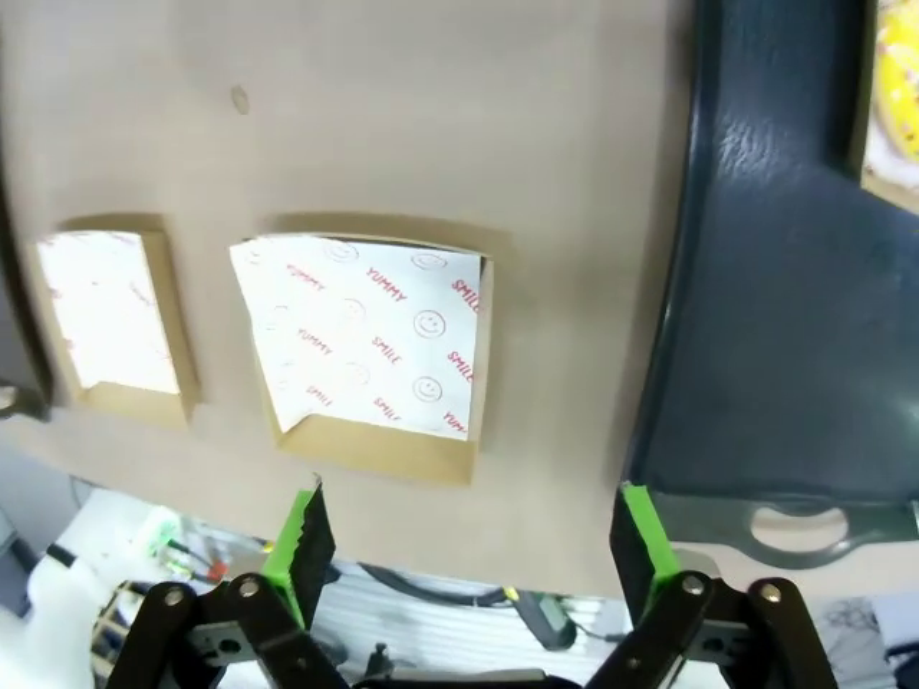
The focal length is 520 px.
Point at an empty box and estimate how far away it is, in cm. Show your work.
Position in the image: (378, 346)
Edge pixels: (255, 349), (487, 364)
Size in pixels = √((487 − 255)² + (364 − 349)²) = 232 px
True size ≈ 13.2 cm
Depth = focal length × true size / size in pixels = 520 × 13.2 / 232 = 29.6 cm
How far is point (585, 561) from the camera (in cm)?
35.7
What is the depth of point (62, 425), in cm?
41.8
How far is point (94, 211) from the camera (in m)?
0.29
